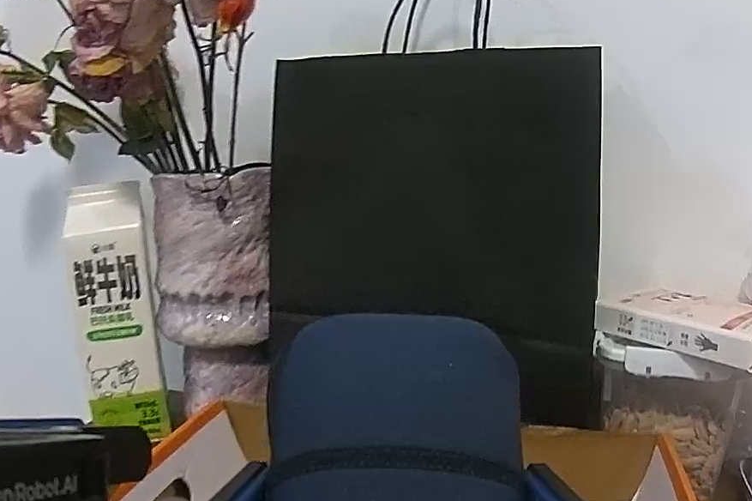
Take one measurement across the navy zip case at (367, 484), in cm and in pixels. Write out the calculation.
Actual size ≈ 5.4 cm
Edges: (267, 484), (525, 484)
Size in the image = 525 − 267 = 258 px
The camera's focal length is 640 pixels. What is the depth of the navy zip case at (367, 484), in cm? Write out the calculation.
Distance from the camera = focal length × actual size ÷ size in the image = 640 × 5.4 ÷ 258 = 13.4 cm
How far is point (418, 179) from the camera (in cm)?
44.1
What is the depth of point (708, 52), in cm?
44.3
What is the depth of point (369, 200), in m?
0.46
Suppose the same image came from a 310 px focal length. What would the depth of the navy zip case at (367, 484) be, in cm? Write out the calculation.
Distance from the camera = focal length × actual size ÷ size in the image = 310 × 5.4 ÷ 258 = 6.5 cm
